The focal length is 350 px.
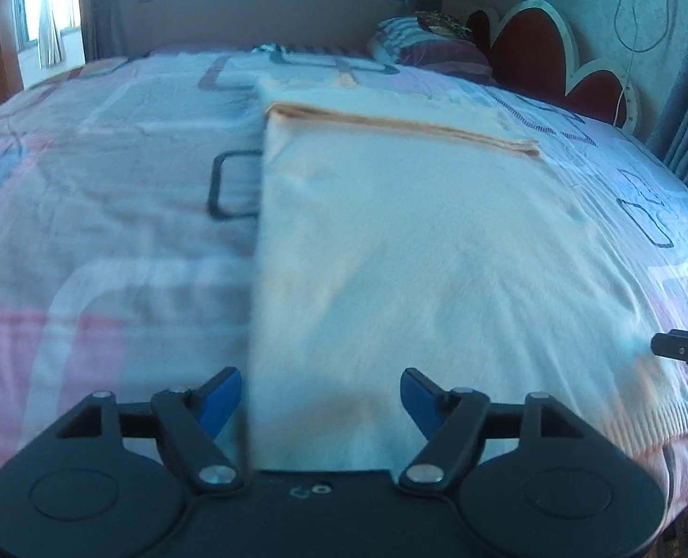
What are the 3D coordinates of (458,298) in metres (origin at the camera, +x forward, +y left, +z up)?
(0.218, -0.074, -0.012)

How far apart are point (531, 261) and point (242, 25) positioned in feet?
6.970

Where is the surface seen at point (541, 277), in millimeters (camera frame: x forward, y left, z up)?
(249, -158, 3)

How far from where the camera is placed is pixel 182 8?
1424mm

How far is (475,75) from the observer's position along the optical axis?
137.3 cm

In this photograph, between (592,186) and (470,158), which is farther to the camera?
(592,186)

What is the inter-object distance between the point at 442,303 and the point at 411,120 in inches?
10.51

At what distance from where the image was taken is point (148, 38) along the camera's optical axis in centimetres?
148.2

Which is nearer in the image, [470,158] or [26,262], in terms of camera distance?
[26,262]

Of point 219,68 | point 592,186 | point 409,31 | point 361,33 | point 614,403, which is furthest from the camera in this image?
point 361,33

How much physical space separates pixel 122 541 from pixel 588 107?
1.632 meters

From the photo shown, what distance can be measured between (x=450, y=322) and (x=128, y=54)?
2335 millimetres

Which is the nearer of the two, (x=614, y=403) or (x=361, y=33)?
(x=614, y=403)

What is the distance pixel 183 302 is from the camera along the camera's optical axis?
0.186 meters

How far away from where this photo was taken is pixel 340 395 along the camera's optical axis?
0.530ft

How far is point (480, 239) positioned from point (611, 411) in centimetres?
16.6

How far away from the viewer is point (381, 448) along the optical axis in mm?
147

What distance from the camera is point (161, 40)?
151.8 cm

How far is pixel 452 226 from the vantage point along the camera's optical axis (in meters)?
0.271

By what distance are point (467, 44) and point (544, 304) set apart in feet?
5.472

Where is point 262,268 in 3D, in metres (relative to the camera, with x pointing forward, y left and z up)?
(0.203, 0.048, 0.007)

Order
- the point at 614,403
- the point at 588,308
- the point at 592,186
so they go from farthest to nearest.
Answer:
the point at 592,186
the point at 588,308
the point at 614,403

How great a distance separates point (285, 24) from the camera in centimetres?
166.0
